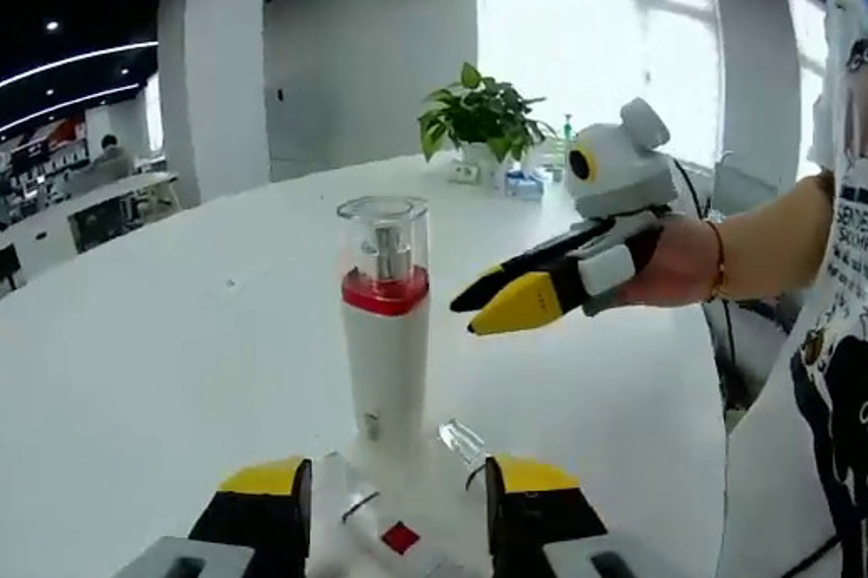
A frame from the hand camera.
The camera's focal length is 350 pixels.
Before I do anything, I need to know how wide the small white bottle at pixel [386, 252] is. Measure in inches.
1.7 in
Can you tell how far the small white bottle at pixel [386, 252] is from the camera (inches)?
6.4 in
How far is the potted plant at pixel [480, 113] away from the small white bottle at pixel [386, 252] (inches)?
36.5 in
